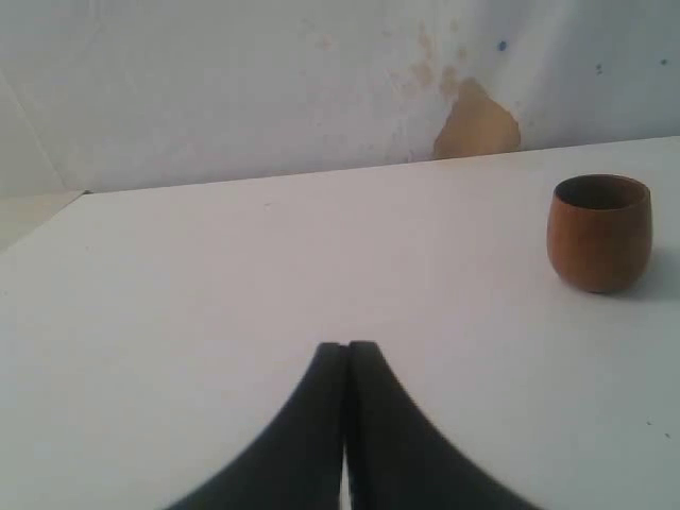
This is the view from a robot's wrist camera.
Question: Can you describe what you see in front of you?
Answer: I see a mostly empty white tabletop with a rounded brown cup standing on its right side. Behind it is a pale wall with stains and a brown patch, and the dark tips of my gripper reach in from the bottom of the view.

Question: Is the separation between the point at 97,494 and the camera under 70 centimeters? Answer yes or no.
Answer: Yes

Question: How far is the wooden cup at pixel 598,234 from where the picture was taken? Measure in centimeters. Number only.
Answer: 38.1

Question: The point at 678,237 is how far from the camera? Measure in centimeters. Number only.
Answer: 46.1

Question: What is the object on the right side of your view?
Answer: A brown, wooden-looking cup

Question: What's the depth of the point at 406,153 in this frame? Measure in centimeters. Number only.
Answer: 71.4

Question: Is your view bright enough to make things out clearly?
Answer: Yes, the light is soft and even enough to see the scene clearly, though the gripper looks very dark.

